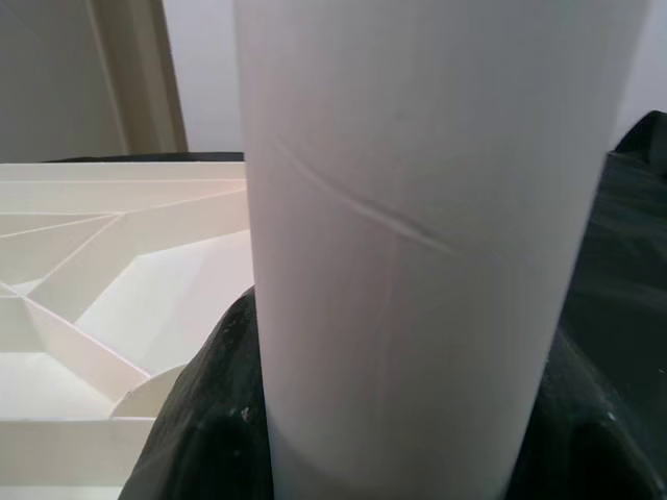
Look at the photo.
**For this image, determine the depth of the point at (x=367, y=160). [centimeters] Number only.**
5.2

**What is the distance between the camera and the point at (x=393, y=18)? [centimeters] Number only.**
4.5

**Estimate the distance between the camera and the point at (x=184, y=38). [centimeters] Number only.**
57.8

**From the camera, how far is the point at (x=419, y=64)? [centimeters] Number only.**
4.7

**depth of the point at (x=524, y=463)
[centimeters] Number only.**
5.9

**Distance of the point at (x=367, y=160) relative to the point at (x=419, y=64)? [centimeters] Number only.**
1.2

